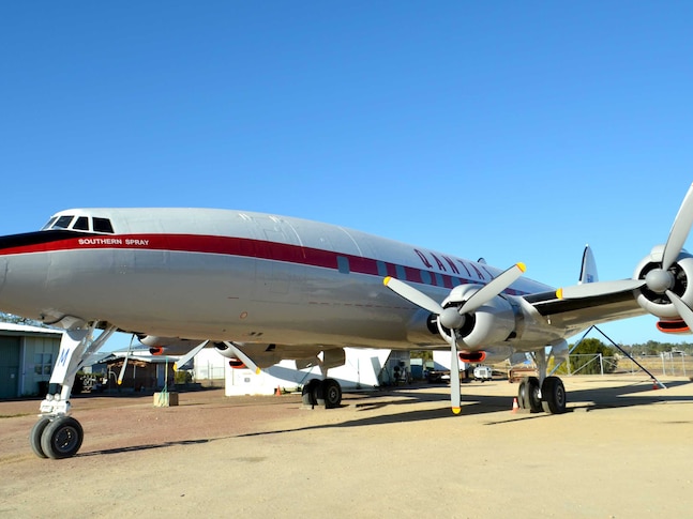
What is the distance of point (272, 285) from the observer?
1207cm

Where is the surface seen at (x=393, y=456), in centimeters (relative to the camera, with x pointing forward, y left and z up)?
(919, -73, -306)

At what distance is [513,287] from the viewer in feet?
67.2

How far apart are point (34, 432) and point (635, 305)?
14.5 metres

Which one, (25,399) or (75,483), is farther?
(25,399)

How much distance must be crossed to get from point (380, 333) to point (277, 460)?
262 inches

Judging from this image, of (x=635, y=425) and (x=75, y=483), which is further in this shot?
(x=635, y=425)

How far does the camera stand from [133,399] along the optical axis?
30.2 metres

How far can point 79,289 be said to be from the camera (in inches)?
387

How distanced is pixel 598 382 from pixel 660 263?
28057mm

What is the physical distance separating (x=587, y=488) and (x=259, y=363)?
13.6 m

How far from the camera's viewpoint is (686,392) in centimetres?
2675

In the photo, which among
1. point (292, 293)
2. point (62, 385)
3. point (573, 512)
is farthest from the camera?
point (292, 293)

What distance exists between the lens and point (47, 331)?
38829 mm

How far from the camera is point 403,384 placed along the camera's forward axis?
42032 millimetres

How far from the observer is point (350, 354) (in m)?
36.2

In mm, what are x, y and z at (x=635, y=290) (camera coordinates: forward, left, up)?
(13166, -6323, -684)

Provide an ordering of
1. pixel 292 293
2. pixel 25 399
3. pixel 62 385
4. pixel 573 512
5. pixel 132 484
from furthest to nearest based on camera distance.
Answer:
1. pixel 25 399
2. pixel 292 293
3. pixel 62 385
4. pixel 132 484
5. pixel 573 512

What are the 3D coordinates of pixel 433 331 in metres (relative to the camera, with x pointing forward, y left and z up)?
(15.36, -2.24, -1.86)

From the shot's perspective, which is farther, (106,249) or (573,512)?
(106,249)

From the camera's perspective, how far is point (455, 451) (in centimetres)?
967

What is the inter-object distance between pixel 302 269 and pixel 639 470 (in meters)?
7.32

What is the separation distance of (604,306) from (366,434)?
7481 mm
